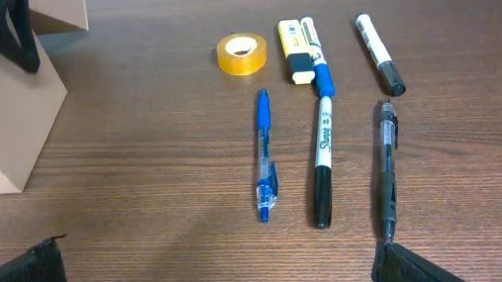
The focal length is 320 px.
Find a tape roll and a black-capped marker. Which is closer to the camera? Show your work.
Tape roll: pixel (241, 48), depth ~ 35.6 cm
Black-capped marker: pixel (386, 67), depth ~ 31.8 cm
Depths: 31.8 < 35.6
Closer to the camera: black-capped marker
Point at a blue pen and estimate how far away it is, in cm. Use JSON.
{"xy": [267, 175], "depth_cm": 25.1}
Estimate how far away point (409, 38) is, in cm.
37.1
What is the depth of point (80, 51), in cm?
41.1
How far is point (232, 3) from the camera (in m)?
0.464
